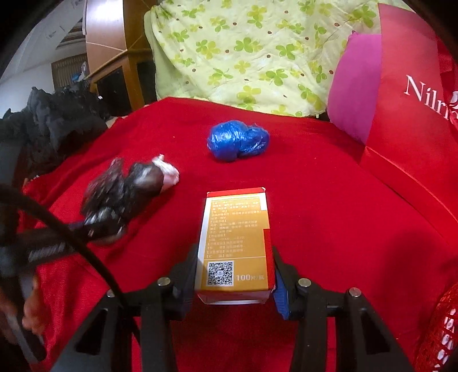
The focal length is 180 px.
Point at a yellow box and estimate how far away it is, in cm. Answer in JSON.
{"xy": [236, 270], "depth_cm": 7.7}
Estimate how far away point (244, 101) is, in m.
0.629
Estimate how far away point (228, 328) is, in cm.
11.3
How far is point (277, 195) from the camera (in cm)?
21.8
